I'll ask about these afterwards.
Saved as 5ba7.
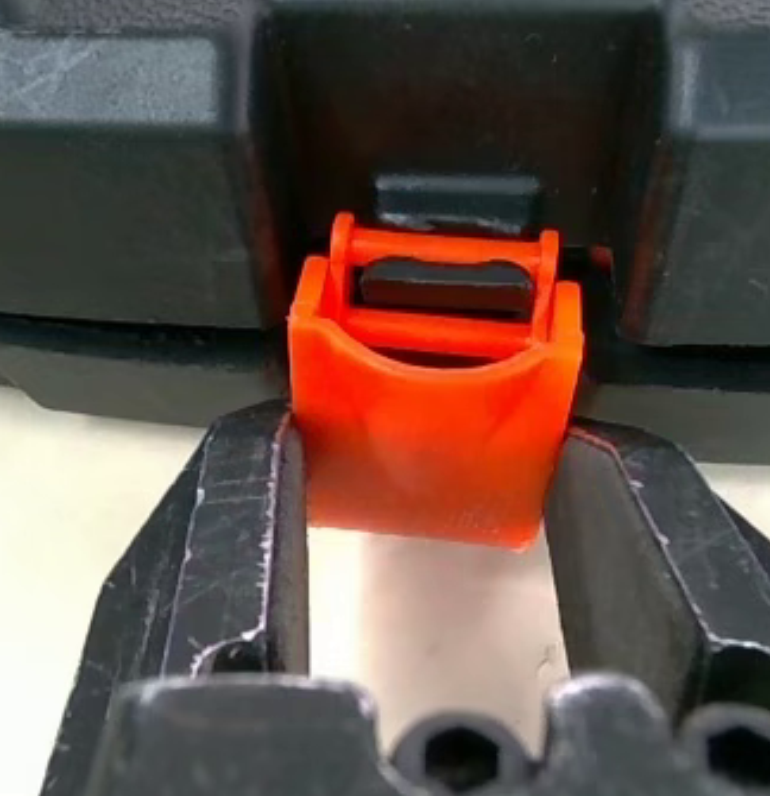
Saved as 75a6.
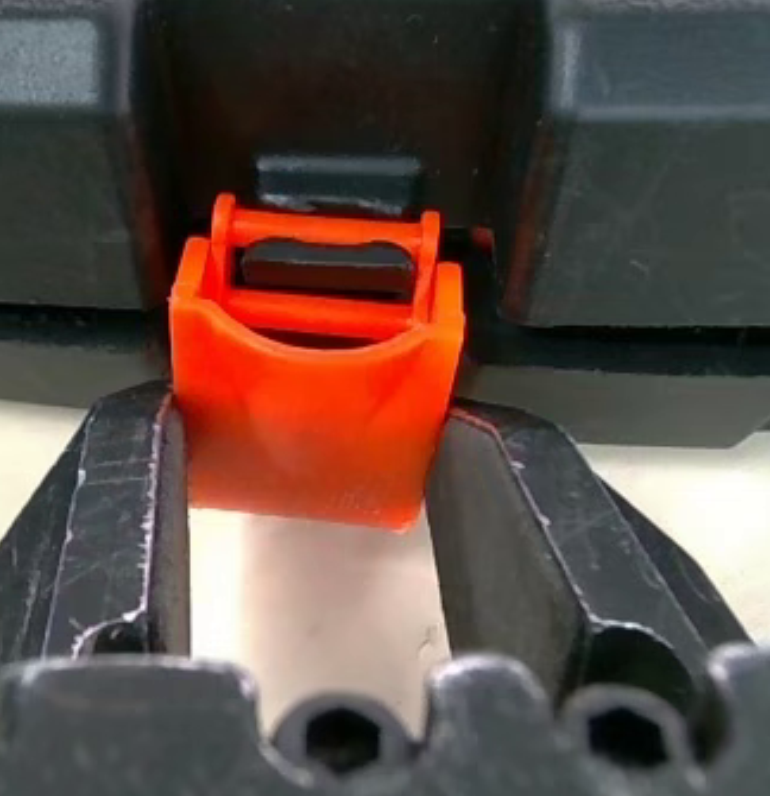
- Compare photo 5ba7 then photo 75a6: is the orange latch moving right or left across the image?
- left
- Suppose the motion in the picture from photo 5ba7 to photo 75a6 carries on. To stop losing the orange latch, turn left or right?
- left
